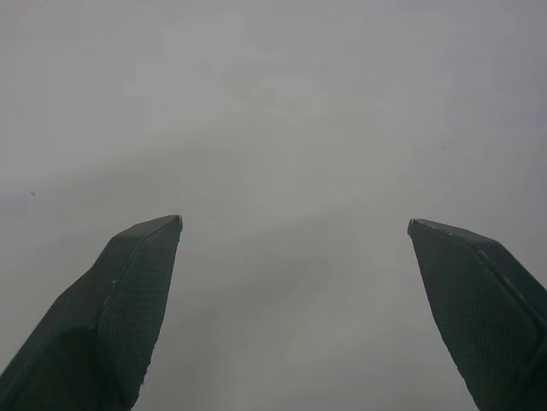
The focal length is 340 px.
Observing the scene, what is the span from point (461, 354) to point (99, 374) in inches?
2.91

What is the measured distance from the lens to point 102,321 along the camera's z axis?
0.057 m

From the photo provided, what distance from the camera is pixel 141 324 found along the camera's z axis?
0.071 meters

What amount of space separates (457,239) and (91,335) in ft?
0.255

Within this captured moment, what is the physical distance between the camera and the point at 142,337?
0.233 feet

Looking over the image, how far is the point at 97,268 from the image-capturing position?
6.4 cm

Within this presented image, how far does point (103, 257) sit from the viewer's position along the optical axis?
0.067 metres

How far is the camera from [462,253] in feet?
0.245

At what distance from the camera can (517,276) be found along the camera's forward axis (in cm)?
6.4

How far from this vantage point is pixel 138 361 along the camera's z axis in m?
0.070

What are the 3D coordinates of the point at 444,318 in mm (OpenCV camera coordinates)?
(41, 27, 80)

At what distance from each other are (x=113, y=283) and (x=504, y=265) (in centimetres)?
7.6

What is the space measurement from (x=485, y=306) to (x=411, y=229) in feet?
0.122

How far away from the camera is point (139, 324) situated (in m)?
0.070

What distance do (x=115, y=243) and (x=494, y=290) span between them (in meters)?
0.077

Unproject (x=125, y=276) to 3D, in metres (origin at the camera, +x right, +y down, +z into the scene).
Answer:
(-0.028, 0.013, 0.064)

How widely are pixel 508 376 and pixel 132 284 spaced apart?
2.88 inches

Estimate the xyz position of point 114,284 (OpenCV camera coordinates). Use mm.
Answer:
(-29, 14, 61)
